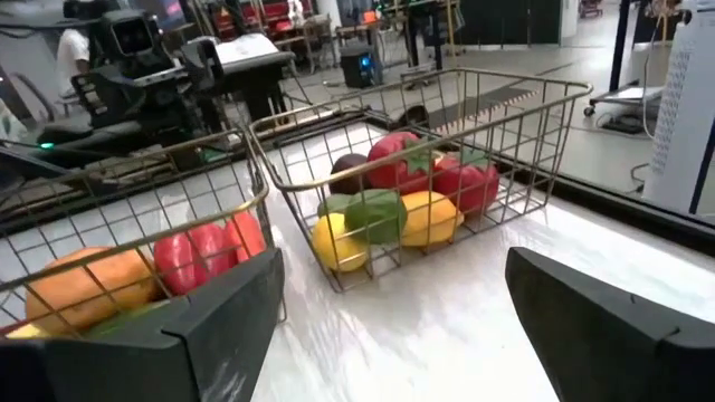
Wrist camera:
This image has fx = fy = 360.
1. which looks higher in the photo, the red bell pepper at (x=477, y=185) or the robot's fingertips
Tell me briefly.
In the photo, the red bell pepper at (x=477, y=185) appears higher than the robot's fingertips.
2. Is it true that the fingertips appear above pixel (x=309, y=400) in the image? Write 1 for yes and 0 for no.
1.
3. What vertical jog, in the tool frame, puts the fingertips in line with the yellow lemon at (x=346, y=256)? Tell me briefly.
Go 0.105m down.
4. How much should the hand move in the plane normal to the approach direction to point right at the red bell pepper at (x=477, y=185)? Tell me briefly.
It's 0.102m to the right and 0.053m down.
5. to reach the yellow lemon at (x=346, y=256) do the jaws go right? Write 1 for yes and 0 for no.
0
